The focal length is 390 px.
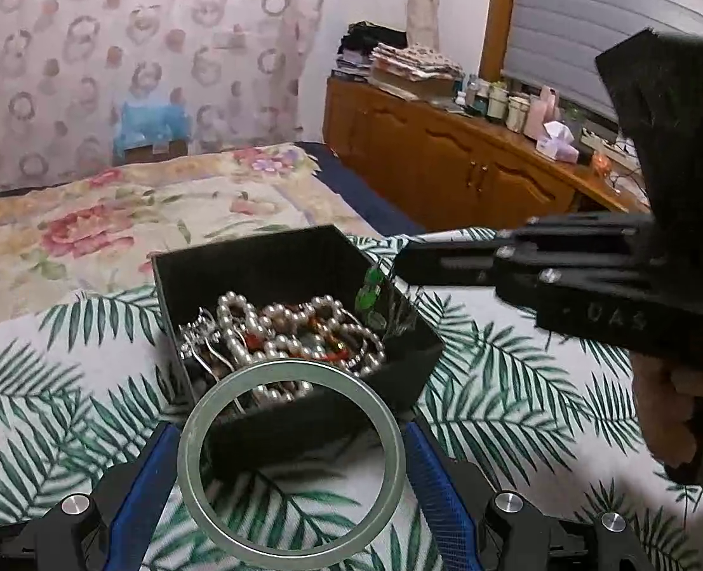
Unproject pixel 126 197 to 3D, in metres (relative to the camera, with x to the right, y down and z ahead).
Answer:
(-0.642, -0.275, 0.986)

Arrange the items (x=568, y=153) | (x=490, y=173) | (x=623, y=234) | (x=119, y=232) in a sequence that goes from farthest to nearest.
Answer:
(x=490, y=173), (x=568, y=153), (x=119, y=232), (x=623, y=234)

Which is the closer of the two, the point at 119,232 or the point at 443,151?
the point at 119,232

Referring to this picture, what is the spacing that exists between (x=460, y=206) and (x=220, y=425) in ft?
4.988

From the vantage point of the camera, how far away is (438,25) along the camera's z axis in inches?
69.21

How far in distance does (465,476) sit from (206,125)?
2.076 m

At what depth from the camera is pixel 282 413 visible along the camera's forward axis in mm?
155

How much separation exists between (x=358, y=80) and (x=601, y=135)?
1240mm

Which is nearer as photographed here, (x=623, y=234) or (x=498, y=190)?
(x=623, y=234)

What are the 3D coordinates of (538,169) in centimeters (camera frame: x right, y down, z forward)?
(64.5, -40.1, 119.0)

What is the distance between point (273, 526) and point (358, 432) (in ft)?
0.240

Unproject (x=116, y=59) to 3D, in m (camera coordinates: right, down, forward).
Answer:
(-1.037, -1.112, 1.369)

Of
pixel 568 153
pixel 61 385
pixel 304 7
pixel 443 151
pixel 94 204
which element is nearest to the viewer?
pixel 61 385

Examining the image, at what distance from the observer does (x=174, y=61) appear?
5.074ft

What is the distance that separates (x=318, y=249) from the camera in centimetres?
27.5

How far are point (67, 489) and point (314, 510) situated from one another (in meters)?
0.131

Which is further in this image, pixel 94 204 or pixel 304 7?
pixel 304 7

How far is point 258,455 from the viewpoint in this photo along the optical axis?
0.557 feet

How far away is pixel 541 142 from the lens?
1.209m

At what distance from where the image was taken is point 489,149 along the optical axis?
1337 millimetres

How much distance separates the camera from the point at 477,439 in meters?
0.221

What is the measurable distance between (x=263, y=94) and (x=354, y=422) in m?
2.039

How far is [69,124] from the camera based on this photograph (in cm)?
138.8
